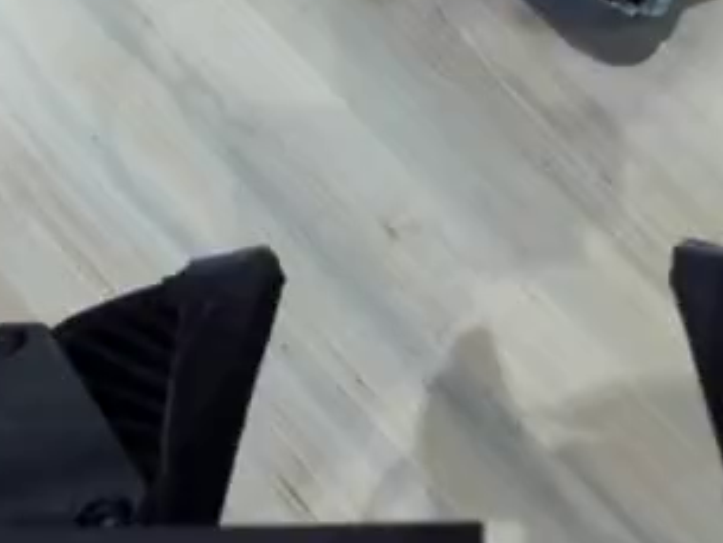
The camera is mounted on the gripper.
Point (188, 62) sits 48 cm from the camera.
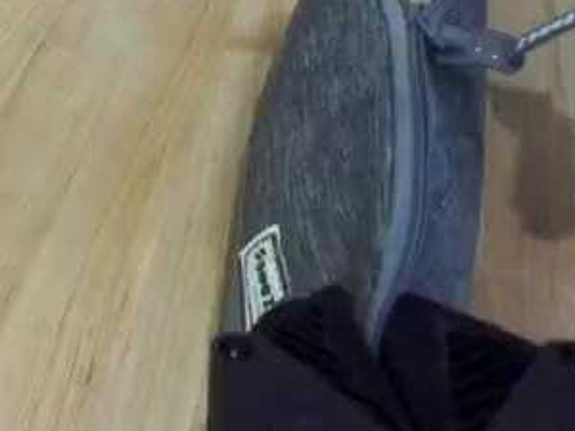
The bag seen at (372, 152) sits 23 cm from the camera.
